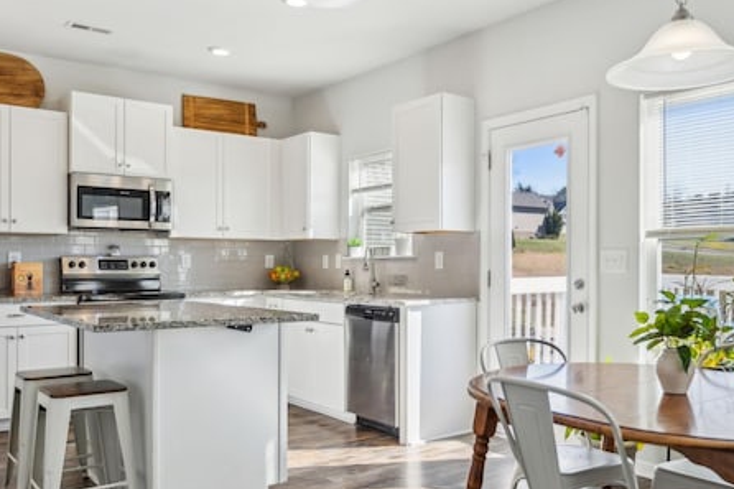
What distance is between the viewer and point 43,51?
18.1 feet

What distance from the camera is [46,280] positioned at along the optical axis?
564cm

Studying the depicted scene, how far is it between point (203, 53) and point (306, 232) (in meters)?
1.62

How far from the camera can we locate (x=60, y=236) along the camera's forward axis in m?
5.69

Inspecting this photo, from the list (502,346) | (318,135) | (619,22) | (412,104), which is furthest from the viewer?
(318,135)

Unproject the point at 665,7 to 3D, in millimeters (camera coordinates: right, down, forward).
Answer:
(1527, -1212, 3589)

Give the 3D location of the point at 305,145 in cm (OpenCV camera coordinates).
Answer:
(-51, -83, 611)

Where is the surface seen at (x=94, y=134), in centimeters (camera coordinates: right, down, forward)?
(-199, -81, 545)

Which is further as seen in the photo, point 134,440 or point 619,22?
point 619,22

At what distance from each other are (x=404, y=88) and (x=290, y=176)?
1421mm

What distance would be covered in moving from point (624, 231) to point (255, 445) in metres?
2.16

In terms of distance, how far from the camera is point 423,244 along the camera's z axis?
207 inches

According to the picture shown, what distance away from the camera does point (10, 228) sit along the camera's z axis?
519 centimetres

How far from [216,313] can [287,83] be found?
3.63m

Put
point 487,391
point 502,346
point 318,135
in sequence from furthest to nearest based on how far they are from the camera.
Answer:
point 318,135 > point 502,346 > point 487,391

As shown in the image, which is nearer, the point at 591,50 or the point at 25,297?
the point at 591,50

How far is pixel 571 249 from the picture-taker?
4.03m

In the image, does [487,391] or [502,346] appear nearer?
[487,391]

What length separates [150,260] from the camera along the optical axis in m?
6.02

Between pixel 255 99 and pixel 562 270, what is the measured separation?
368cm

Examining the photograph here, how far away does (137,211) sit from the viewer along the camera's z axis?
5.72 meters

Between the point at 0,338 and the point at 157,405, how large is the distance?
94.8 inches

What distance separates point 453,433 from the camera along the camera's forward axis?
15.0ft
